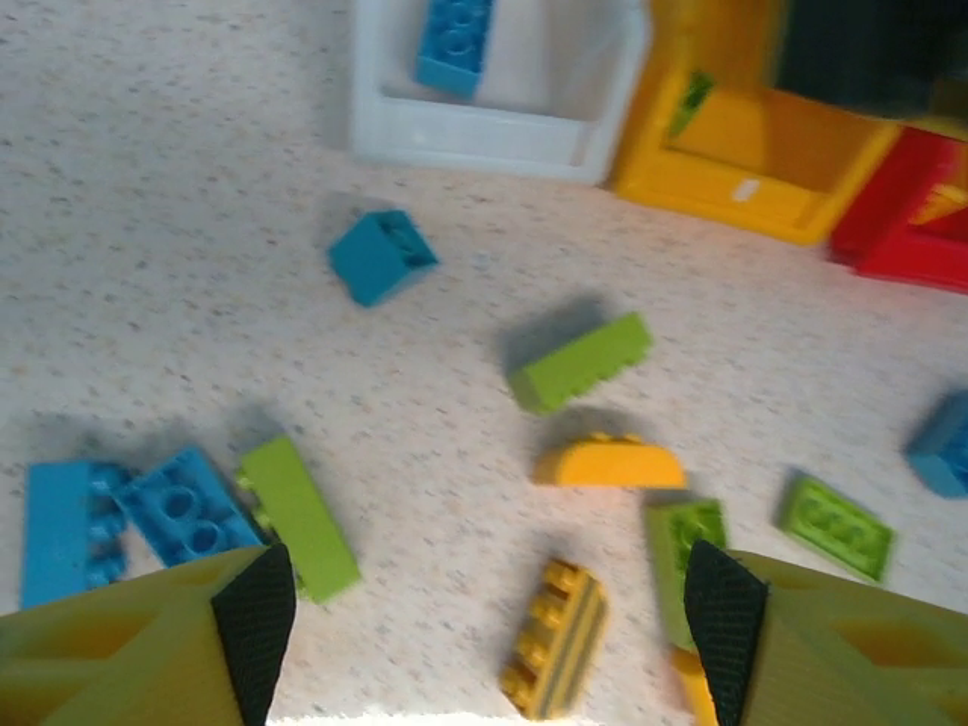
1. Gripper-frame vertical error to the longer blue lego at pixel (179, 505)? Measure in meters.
The up/down offset of the longer blue lego at pixel (179, 505) from the tool axis, in the gripper frame, is 0.076 m down.
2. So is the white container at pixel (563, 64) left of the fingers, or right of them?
I'm going with right.
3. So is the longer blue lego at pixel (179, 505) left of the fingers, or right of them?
I'm going with left.
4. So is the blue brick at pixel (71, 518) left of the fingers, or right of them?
I'm going with left.
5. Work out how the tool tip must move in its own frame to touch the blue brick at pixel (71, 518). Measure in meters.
Measured from the fingertips in the tool frame, the blue brick at pixel (71, 518) lies 0.145 m left, 0.066 m down and 0.084 m forward.
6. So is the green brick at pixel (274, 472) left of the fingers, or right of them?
I'm going with left.
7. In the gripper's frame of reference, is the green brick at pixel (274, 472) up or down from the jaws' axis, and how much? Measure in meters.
The TCP, moving up or down in the gripper frame to center on the green brick at pixel (274, 472), needs to go 0.065 m down.
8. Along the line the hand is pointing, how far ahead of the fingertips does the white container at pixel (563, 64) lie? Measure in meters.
0.271 m forward.
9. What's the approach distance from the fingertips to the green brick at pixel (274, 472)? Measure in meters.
The green brick at pixel (274, 472) is 0.109 m ahead.
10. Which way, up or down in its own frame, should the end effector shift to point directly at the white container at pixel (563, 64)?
For pointing at the white container at pixel (563, 64), the required vertical shift in the end effector's frame is up.
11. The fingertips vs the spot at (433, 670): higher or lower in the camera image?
The fingertips are higher in the camera image.
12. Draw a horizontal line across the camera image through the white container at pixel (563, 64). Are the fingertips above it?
No.
